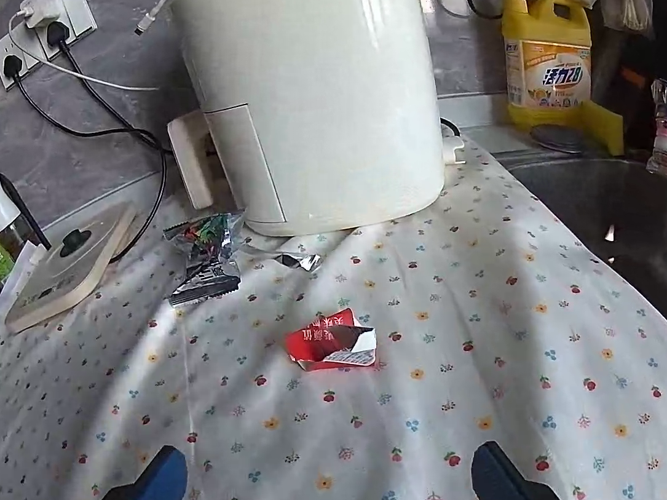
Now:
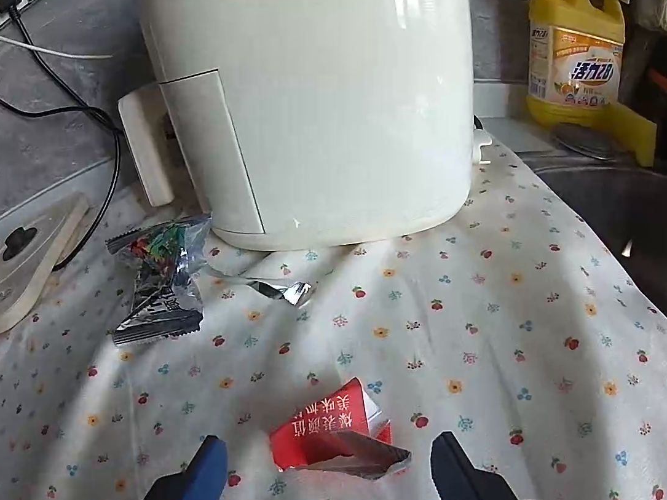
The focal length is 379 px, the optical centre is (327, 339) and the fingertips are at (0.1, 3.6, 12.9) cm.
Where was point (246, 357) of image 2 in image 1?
[272, 305]
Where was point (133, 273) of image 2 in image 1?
[184, 255]
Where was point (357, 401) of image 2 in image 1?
[349, 320]
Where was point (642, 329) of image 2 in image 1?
[577, 271]
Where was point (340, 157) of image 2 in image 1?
[337, 162]
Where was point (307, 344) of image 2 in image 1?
[316, 293]
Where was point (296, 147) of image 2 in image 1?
[305, 157]
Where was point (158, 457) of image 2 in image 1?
[205, 376]
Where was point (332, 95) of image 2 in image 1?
[328, 118]
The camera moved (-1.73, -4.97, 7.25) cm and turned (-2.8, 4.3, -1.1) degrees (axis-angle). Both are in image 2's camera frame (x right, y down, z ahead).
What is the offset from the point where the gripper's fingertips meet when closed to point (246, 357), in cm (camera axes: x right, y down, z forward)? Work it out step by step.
In image 1: (272, 305)
Lens distortion: small
With the camera's turn undone = (272, 305) rotated by (2.8, -4.3, 1.1) degrees = (243, 284)
Parallax in y = 284 - 357 = -73 px
Pixels from centre = 284 - 339 = -55 px
Depth = (focal length * move down - pixels from centre * move ahead) / parallax = (379 * (-4.97) - (-55) * 7.25) / (-73) = (-1883.63 - (-398.75)) / (-73) = -1484.88 / (-73) = 20.3 cm
Right of the camera = (x - centre x) * depth / focal length = (246 - 327) * 20.3 / 379 = -4.3 cm
Down from the camera = (y - centre y) * depth / focal length = (357 - 339) * 20.3 / 379 = 1.0 cm
From the fingertips = (right, down, depth) - fingertips = (-4.3, 1.0, 20.3) - (0.1, 3.6, 12.9) = (-4.4, -2.6, 7.4) cm
Between the fingers? no
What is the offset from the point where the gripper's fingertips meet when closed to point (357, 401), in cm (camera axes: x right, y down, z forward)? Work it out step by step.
In image 1: (349, 320)
Lens distortion: small
With the camera's turn undone = (349, 320) rotated by (2.8, -4.3, 1.1) degrees = (321, 302)
Parallax in y = 302 - 401 = -99 px
Pixels from centre = 302 - 339 = -37 px
Depth = (focal length * move down - pixels from centre * move ahead) / parallax = (379 * (-4.97) - (-37) * 7.25) / (-99) = (-1883.63 - (-268.25)) / (-99) = -1615.38 / (-99) = 16.3 cm
Right of the camera = (x - centre x) * depth / focal length = (357 - 327) * 16.3 / 379 = 1.3 cm
Down from the camera = (y - centre y) * depth / focal length = (401 - 339) * 16.3 / 379 = 2.7 cm
From the fingertips = (right, down, depth) - fingertips = (1.3, 2.7, 16.3) - (0.1, 3.6, 12.9) = (1.2, -0.9, 3.4) cm
Between the fingers? no
